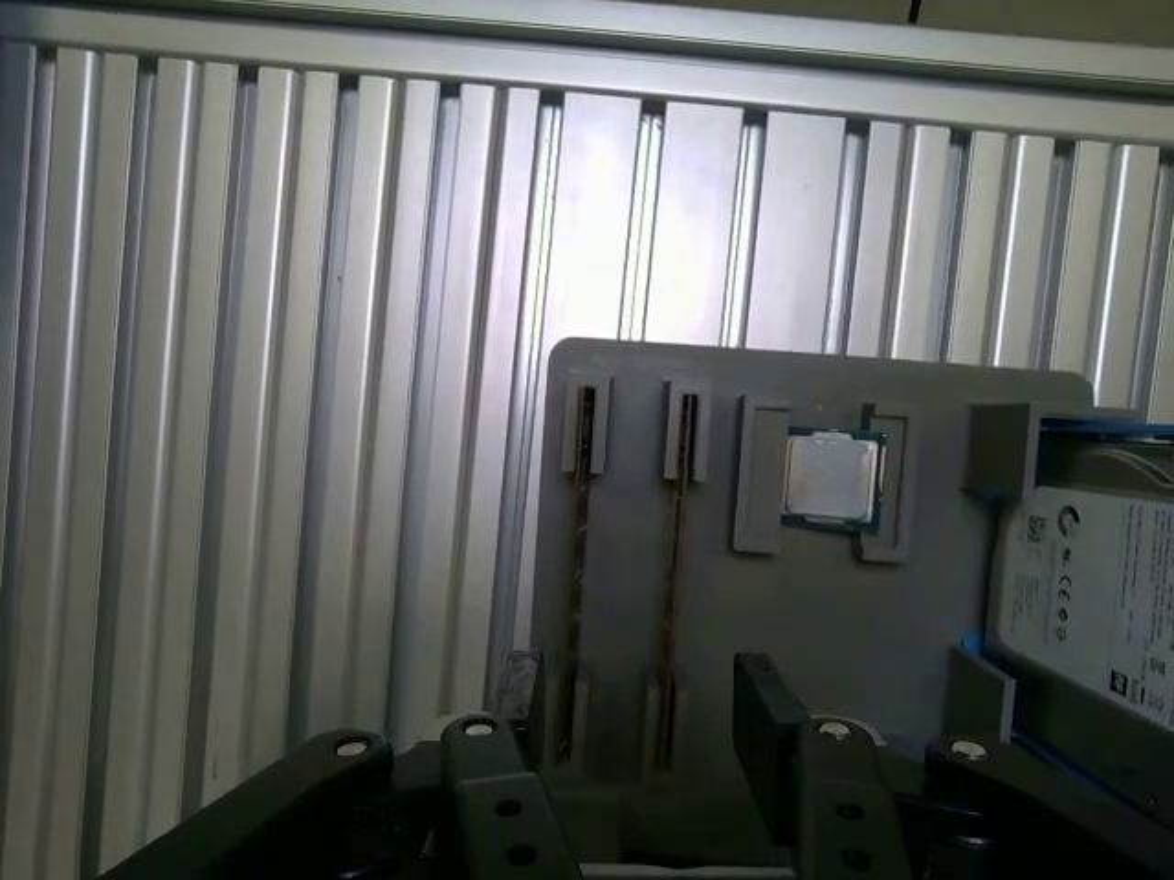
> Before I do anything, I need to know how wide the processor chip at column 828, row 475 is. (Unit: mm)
32 mm.
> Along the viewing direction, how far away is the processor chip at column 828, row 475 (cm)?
26.3 cm.
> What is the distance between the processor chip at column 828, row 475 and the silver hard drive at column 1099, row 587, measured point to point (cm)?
8.8 cm.
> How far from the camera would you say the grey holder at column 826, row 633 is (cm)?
27.4 cm.
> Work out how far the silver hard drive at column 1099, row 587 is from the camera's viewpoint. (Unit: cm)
21.2 cm.
